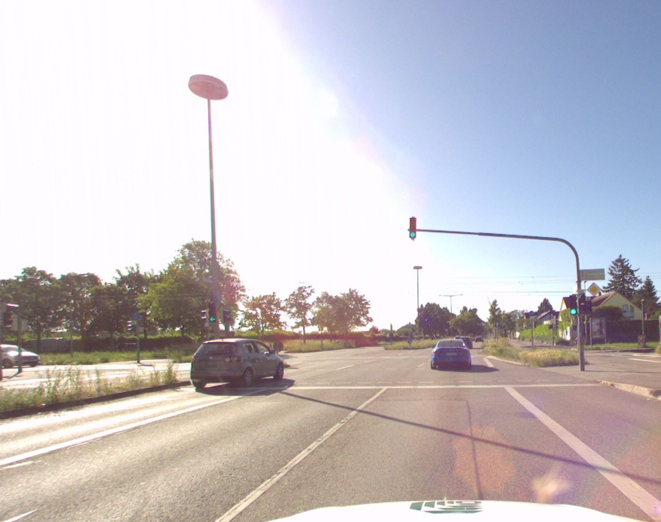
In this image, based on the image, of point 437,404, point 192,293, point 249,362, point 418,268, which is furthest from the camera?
point 418,268

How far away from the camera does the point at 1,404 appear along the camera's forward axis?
35.2 feet

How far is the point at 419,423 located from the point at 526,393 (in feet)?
15.7

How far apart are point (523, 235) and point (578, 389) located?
7949 mm

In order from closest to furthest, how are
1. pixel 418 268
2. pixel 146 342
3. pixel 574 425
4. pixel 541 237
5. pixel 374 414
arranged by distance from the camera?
1. pixel 574 425
2. pixel 374 414
3. pixel 541 237
4. pixel 418 268
5. pixel 146 342

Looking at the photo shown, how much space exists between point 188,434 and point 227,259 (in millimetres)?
50863

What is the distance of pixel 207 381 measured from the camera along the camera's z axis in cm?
1408

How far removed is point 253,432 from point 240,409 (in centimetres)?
257

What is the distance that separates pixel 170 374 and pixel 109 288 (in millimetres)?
57881

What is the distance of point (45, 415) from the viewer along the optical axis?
33.6ft

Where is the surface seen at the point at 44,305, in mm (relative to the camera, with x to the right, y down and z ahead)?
(-35560, 6398, 67710)

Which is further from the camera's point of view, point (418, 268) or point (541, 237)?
point (418, 268)

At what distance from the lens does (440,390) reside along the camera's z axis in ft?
38.1

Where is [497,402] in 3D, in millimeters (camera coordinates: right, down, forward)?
(3608, 3000, 8742)

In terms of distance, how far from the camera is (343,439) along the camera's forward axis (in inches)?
246

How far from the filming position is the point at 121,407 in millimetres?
10842

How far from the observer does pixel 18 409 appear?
1082cm

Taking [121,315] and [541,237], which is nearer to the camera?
[541,237]

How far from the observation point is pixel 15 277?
69852 millimetres

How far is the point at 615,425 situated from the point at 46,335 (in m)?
86.9

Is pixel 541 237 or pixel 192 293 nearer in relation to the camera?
pixel 541 237

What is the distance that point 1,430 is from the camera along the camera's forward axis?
8.61m

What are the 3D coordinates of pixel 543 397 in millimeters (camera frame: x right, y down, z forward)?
(5073, 3157, 9401)
